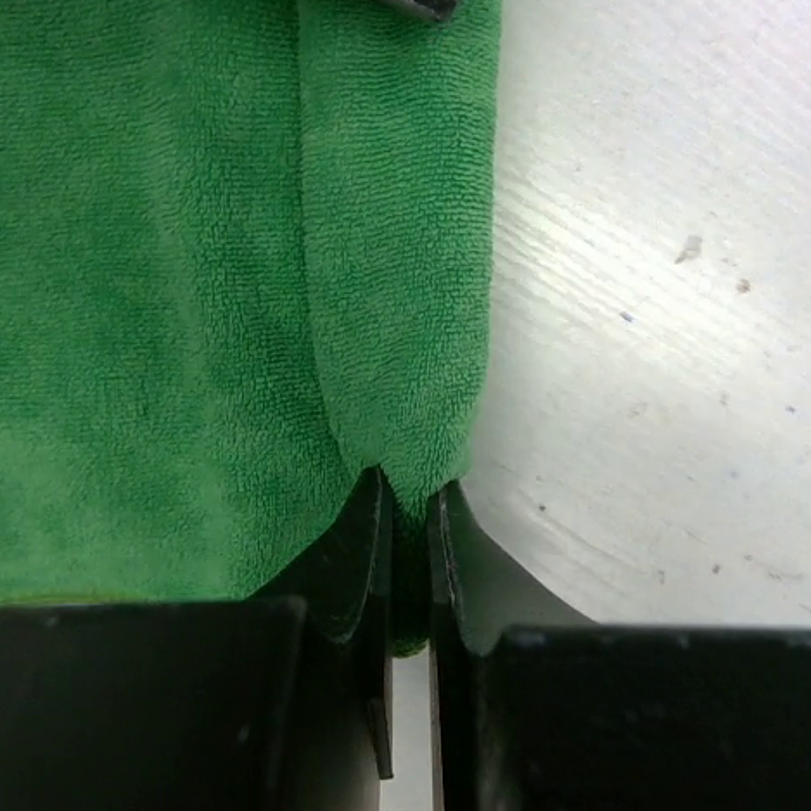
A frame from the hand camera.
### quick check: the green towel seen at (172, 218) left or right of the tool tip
The side of the gripper that the green towel seen at (172, 218) is on is the left.

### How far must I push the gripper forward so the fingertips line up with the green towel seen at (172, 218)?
The remaining forward travel before the fingers are even with the green towel seen at (172, 218) is 3.8 cm.

